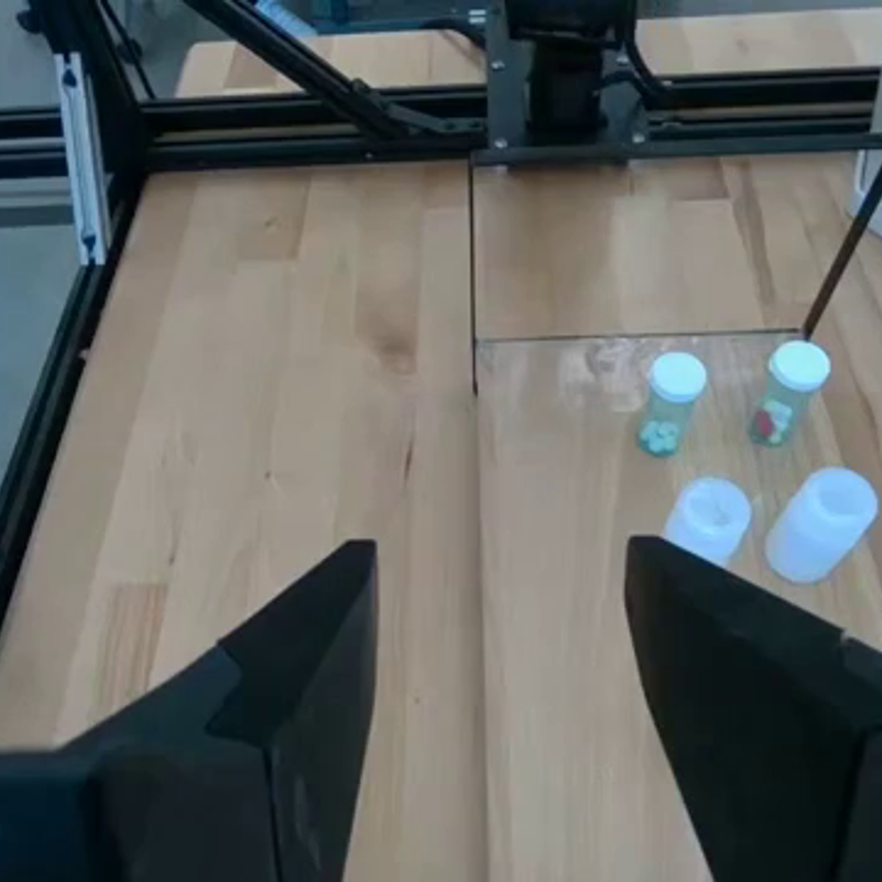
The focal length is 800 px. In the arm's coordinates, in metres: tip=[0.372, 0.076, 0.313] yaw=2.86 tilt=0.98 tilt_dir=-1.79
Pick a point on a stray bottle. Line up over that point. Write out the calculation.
Stray bottle: at (799, 363)
Spot straight below the gripper: (522, 861)
Gap right in the picture: about 0.149 m
Gap up in the picture: about 0.209 m
Picture right, in the arm's axes = (cos(yaw), sin(yaw)) = (cos(2.86), sin(2.86)) = (-0.961, 0.278)
Picture up, in the arm's axes = (-sin(yaw), cos(yaw)) = (-0.278, -0.961)
Move = gap right * picture right + gap up * picture up = 0.149 * (-0.961, 0.278) + 0.209 * (-0.278, -0.961) = (-0.201, -0.159) m
Goal = tip + move = (0.372, 0.076) + (-0.201, -0.159) = (0.171, -0.083) m
Distance to move = sqrt((-0.201)^2 + (-0.159)^2) = 0.256 m
Lined up to begin with (within 0.02 m)? 0.256 >= 0.02, so no
